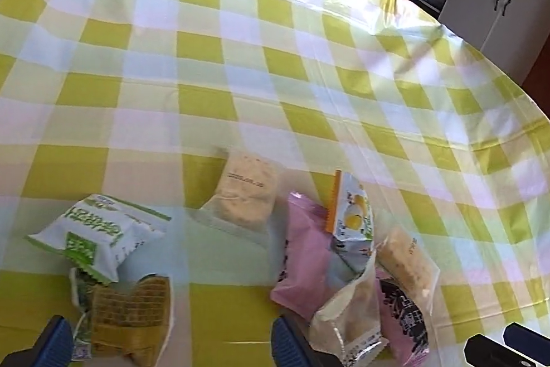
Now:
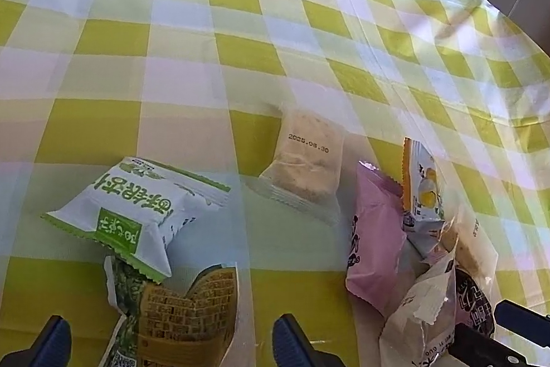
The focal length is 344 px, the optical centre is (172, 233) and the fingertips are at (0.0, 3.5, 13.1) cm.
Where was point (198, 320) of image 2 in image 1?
[133, 311]
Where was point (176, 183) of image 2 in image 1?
[127, 214]
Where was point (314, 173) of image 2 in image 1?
[248, 205]
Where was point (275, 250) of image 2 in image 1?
[211, 268]
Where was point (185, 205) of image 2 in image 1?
[134, 231]
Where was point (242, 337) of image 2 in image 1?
[179, 334]
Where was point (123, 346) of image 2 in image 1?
[81, 334]
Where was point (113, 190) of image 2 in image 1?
[77, 218]
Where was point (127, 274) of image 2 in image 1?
[86, 280]
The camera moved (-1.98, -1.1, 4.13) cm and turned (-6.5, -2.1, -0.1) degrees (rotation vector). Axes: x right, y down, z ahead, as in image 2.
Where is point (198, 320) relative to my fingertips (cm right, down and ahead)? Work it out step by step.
Same point in image 1: (133, 311)
Lens distortion: small
With the camera's turn undone = (133, 311) rotated by (6.5, 2.1, 0.1) degrees = (146, 271)
Shift in x = 146 - 198 = -52 px
Pixels from centre = 146 - 172 = -26 px
Depth = (focal length * move right - pixels from centre * move ahead) / shift = (344 * (-1.98) - (-26) * 4.13) / (-52) = (-681.12 - (-107.38)) / (-52) = -573.74 / (-52) = 11.0 cm
Right of the camera = (x - centre x) * depth / focal length = (198 - 172) * 11.0 / 344 = 0.8 cm
Down from the camera = (y - centre y) * depth / focal length = (320 - 233) * 11.0 / 344 = 2.8 cm
Offset = (right, down, depth) - fingertips = (0.8, 2.8, 11.0) - (0.0, 3.5, 13.1) = (0.8, -0.7, -2.1) cm
Would the fingertips close on that exact spot? maybe
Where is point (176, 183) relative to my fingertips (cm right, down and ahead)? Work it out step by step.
Same point in image 1: (127, 214)
Lens distortion: small
With the camera's turn undone = (127, 214) rotated by (6.5, 2.1, 0.1) degrees = (139, 175)
Shift in x = 139 - 176 = -37 px
Pixels from centre = 139 - 172 = -33 px
Depth = (focal length * move right - pixels from centre * move ahead) / shift = (344 * (-1.98) - (-33) * 4.13) / (-37) = (-681.12 - (-136.29)) / (-37) = -544.83 / (-37) = 14.7 cm
Right of the camera = (x - centre x) * depth / focal length = (176 - 172) * 14.7 / 344 = 0.2 cm
Down from the camera = (y - centre y) * depth / focal length = (183 - 233) * 14.7 / 344 = -2.1 cm
Offset = (right, down, depth) - fingertips = (0.2, -2.1, 14.7) - (0.0, 3.5, 13.1) = (0.2, -5.6, 1.6) cm
Would the fingertips close on that exact spot? no
